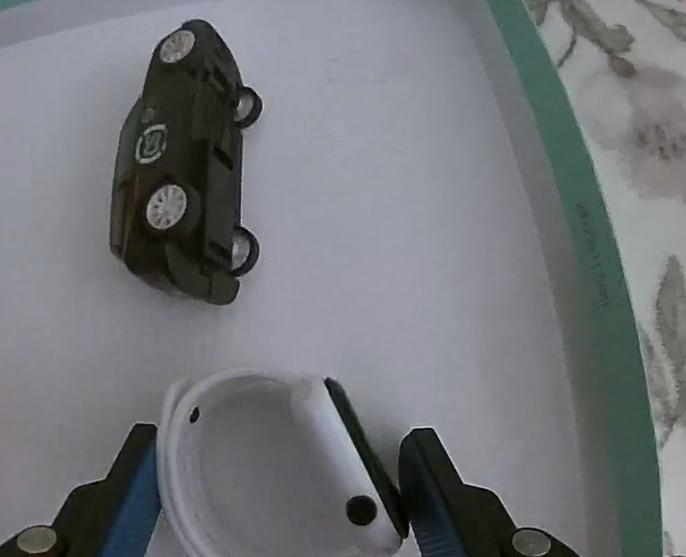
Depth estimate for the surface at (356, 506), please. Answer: 9.1 cm.
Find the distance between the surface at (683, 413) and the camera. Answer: 14.0 cm.
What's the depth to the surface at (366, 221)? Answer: 14.4 cm.
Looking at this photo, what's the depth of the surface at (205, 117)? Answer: 12.1 cm.
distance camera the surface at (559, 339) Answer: 13.8 cm.
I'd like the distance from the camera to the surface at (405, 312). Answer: 13.8 cm.
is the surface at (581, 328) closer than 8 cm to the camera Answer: No.
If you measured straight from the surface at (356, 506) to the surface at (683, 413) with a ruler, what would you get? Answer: 11.5 cm.
